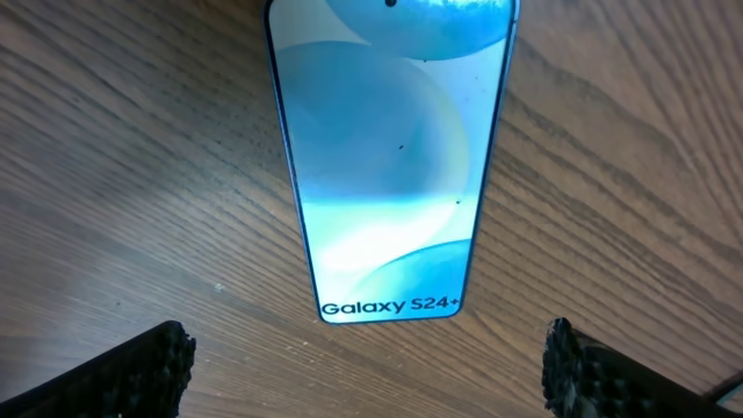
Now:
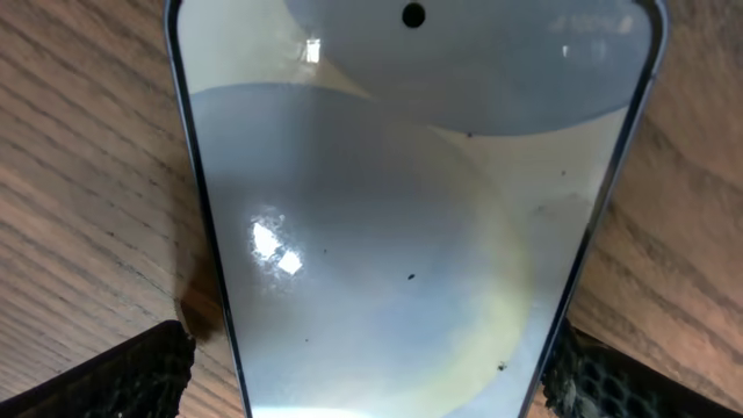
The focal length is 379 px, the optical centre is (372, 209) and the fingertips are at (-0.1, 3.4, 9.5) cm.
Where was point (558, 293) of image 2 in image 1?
[485, 149]
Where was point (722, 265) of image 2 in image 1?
[582, 128]
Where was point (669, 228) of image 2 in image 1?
[547, 108]
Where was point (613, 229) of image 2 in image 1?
[515, 111]
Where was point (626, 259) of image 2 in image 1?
[525, 129]
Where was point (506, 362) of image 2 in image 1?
[460, 198]
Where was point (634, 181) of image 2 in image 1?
[522, 81]
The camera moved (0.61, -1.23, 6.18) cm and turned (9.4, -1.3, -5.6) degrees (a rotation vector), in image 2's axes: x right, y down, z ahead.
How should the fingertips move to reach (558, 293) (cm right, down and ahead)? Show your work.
Match in image 1: (485, 149)
Lens distortion: small
With the camera's turn undone = (485, 149) rotated by (-9.4, 1.3, 5.6) degrees = (496, 223)
Parallax in y = 223 − 293 = -70 px
Pixels from centre = 223 − 209 = 14 px
Depth = (focal length × move down − pixels from centre × move ahead) / parallax = (379 × (-1.23) − 14 × 6.18) / (-70) = (-466.17 − 86.52) / (-70) = -552.69 / (-70) = 7.9 cm
Right of the camera = (x − centre x) × depth / focal length = (558 − 372) × 7.9 / 379 = 3.9 cm
Down from the camera = (y − centre y) × depth / focal length = (293 − 209) × 7.9 / 379 = 1.8 cm
Offset = (right, down, depth) − fingertips = (3.9, 1.8, 7.9) − (-0.1, 3.4, 9.5) = (4.0, -1.6, -1.6) cm
Between the fingers? no
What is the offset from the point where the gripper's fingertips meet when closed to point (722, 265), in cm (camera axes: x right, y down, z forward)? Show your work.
Match in image 1: (582, 128)
Lens distortion: small
With the camera's turn undone = (582, 128) rotated by (-9.4, 1.3, 5.6) degrees = (594, 212)
Parallax in x = 594 − 722 = -128 px
Pixels from centre = 594 − 372 = 222 px
Depth = (focal length × move right − pixels from centre × move ahead) / parallax = (379 × 0.61 − 222 × 6.18) / (-128) = (231.19 − 1371.96) / (-128) = -1140.77 / (-128) = 8.9 cm
Right of the camera ≈ 8.4 cm
Down from the camera ≈ 1.3 cm
Offset = (right, down, depth) − fingertips = (8.4, 1.3, 8.9) − (-0.1, 3.4, 9.5) = (8.5, -2.1, -0.6) cm
Between the fingers? no
